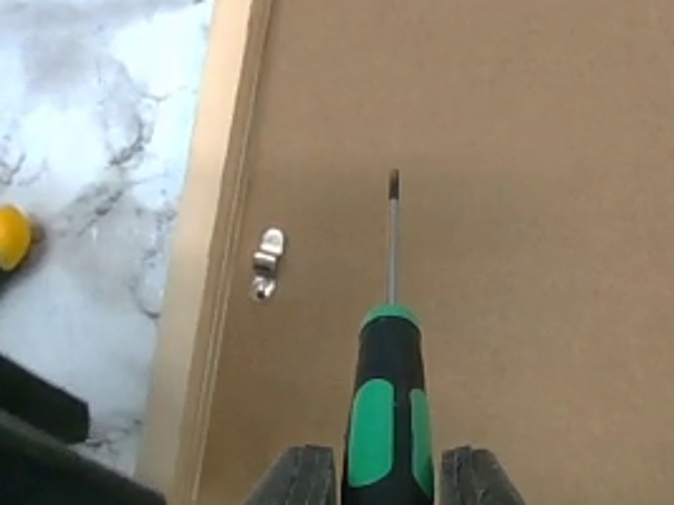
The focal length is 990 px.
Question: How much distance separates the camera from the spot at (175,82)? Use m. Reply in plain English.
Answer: From where the picture was taken, the spot at (175,82) is about 0.359 m away.

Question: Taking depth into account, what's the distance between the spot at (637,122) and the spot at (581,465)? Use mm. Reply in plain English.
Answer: Measured point to point, the spot at (637,122) and the spot at (581,465) are 97 mm apart.

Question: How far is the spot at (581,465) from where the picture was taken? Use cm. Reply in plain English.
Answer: The spot at (581,465) appears at a camera distance of 26.6 cm.

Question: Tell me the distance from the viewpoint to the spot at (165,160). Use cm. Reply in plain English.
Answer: The depth of the spot at (165,160) is 35.6 cm.

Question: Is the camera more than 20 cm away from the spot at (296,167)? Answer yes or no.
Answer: yes

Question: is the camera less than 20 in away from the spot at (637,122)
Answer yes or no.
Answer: yes

